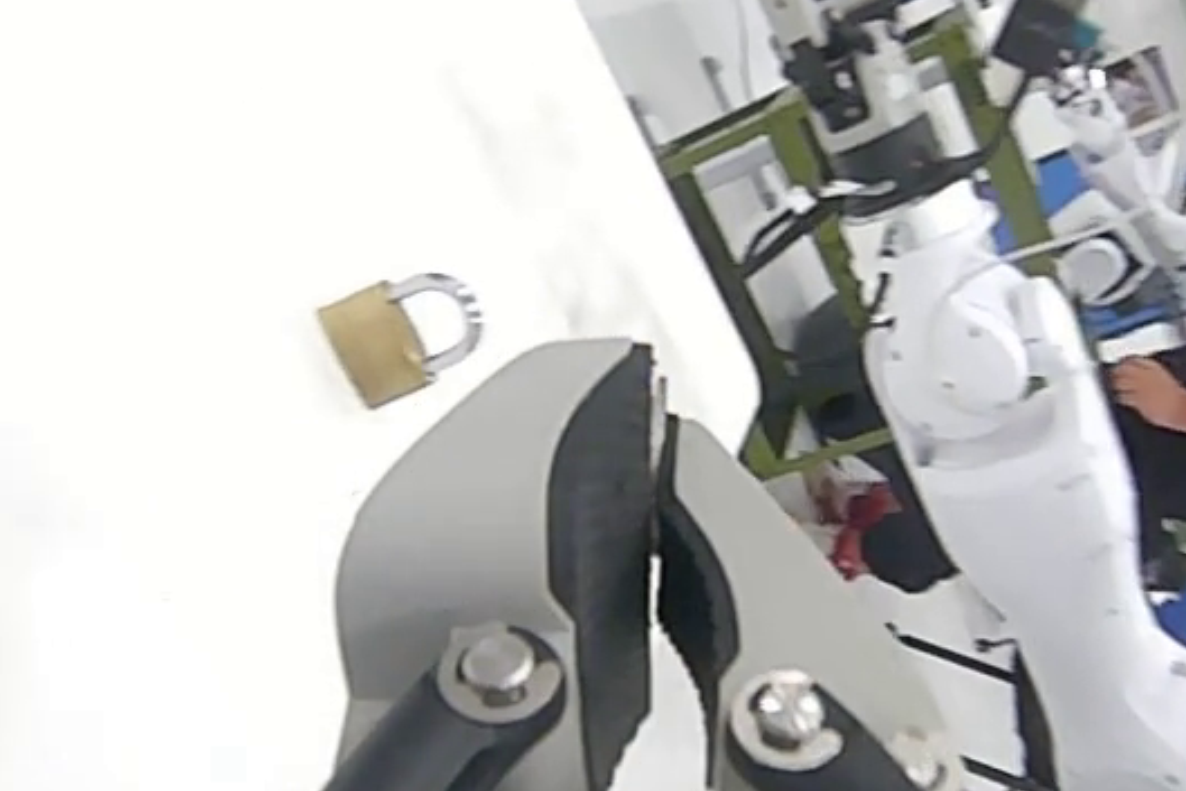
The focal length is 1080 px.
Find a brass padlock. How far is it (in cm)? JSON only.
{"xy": [375, 337], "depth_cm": 41.3}
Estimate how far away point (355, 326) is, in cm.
41.4
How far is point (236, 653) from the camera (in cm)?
33.6
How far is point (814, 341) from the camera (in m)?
2.466
